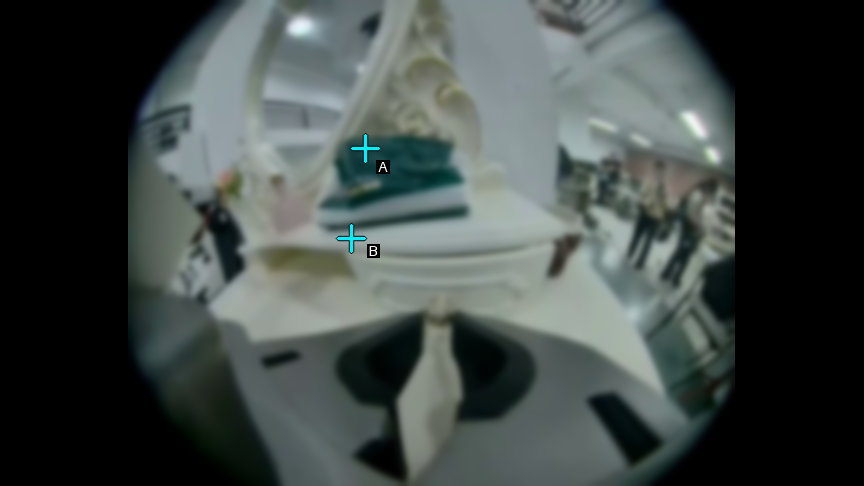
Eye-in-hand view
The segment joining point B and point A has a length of 0.09 m.
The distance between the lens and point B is 0.11 m.
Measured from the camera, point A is 0.12 m away.
